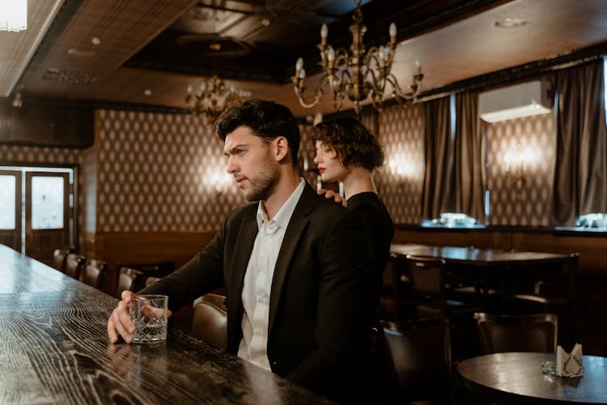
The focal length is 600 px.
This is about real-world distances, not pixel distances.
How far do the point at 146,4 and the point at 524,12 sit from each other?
344 cm

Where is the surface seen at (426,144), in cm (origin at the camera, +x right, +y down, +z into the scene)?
(188, -89, 916)

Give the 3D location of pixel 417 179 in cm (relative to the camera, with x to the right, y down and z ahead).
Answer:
(178, -36, 939)

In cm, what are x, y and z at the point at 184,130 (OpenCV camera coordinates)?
(-217, -130, 1088)

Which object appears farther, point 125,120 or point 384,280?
point 125,120

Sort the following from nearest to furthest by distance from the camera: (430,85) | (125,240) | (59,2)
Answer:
(59,2) → (430,85) → (125,240)

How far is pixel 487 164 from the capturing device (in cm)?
827

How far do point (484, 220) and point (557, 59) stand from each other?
2306mm

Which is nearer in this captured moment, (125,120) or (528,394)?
(528,394)

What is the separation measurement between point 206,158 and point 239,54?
14.1 feet

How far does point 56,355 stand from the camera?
1358 millimetres

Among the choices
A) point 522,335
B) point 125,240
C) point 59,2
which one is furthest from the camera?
point 125,240

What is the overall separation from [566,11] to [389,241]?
4178 mm

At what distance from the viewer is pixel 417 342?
8.23ft

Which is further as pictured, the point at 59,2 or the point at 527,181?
the point at 527,181

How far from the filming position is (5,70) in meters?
7.51

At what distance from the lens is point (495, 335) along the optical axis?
9.68 feet

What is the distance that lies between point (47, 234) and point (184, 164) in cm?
265

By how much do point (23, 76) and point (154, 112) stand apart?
2.60m

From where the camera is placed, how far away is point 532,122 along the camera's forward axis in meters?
7.70

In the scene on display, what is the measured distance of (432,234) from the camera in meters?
8.98

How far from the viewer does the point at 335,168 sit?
2.67 m

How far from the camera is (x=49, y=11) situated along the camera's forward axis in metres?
5.39
